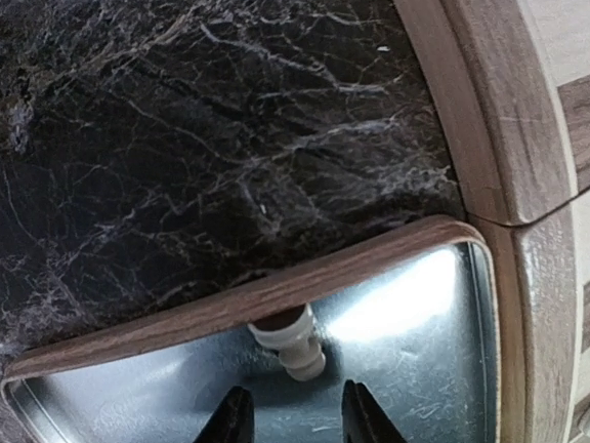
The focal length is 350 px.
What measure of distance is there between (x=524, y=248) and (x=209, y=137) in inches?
3.39

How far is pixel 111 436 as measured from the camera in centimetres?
10.8

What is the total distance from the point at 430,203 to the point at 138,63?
0.091 m

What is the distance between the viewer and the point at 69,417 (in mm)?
105

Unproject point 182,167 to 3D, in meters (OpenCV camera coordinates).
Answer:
(-0.030, -0.014, 0.090)

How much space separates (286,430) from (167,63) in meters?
0.123

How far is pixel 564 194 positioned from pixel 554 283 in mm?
25

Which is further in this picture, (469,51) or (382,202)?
(382,202)

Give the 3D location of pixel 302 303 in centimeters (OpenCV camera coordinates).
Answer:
(0.2, 2.0, 8.4)

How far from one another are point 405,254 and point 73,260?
0.313 feet

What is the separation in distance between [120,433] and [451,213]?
0.142 meters

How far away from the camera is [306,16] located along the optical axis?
0.084 meters

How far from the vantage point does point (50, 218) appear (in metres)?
0.089

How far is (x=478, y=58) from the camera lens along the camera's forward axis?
65 mm

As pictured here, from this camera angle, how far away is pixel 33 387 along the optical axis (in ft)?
0.330

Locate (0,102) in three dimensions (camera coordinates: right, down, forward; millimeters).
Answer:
(-93, -37, 79)

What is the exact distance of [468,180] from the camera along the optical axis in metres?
0.089

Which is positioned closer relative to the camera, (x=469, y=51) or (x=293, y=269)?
(x=469, y=51)

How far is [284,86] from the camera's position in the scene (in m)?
0.087

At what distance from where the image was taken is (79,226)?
90 mm

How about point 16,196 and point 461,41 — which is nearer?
point 461,41
